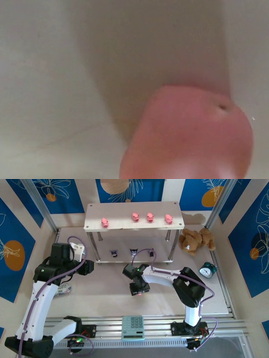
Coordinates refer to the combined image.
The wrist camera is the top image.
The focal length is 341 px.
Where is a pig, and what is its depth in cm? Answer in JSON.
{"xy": [179, 167], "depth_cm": 8.0}
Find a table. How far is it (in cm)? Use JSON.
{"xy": [14, 2], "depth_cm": 8.7}
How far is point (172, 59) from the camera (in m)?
0.092
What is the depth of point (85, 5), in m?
0.087
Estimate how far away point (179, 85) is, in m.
0.095
